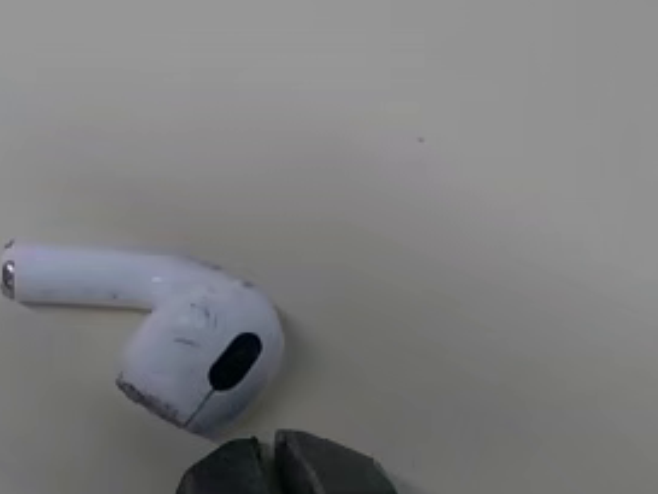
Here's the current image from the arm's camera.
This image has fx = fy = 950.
How far away from the viewer does point (x=59, y=422) sit? Roughly is fine. Spell it out.
Answer:
Ten centimetres.
Tell me the distance between the camera and point (x=63, y=295). Roughly is fine. Spell it out.
Answer:
Ten centimetres.
Give me the depth of point (x=365, y=155). Roughly is fine. Spell it out.
Answer:
Eleven centimetres.
